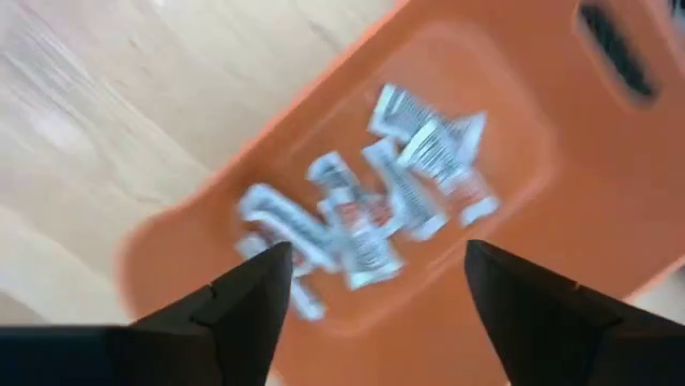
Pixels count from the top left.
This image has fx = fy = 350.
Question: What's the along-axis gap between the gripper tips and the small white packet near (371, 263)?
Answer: 7.9 cm or so.

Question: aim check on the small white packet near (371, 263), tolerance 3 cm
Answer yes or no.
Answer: no

